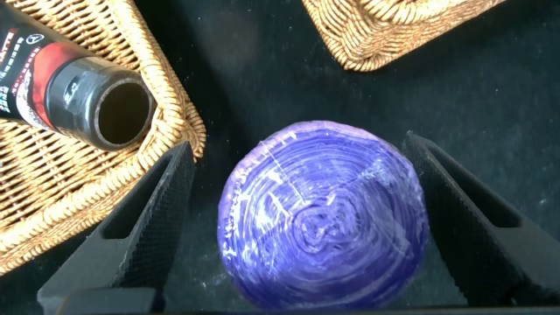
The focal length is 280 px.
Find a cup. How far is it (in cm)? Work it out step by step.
Position in the image: (323, 213)
Edge pixels: (218, 216), (426, 213)
Apparent size = sqrt((426 - 218)**2 + (216 - 213)**2) = 208 px
Actual size ~ 6.3 cm
Depth = focal length * actual size / apparent size = 280 * 6.3 / 208 = 8.5 cm
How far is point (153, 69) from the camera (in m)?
0.130
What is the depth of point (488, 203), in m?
0.083
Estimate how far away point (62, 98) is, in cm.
14.1
